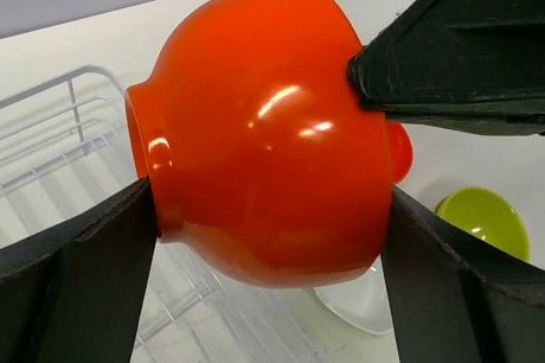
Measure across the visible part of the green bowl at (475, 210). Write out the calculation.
True size ≈ 10.0 cm
Edges: (448, 196), (527, 237)
Apparent size = √((527 - 448)² + (237 - 196)²) = 89 px
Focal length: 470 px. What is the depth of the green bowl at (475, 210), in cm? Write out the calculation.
Depth = focal length × true size / apparent size = 470 × 10.0 / 89 = 52.8 cm
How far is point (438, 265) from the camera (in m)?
0.089
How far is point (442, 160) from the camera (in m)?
0.622
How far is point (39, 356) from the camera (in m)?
0.079
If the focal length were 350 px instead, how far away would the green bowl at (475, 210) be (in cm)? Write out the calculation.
Depth = focal length × true size / apparent size = 350 × 10.0 / 89 = 39.3 cm
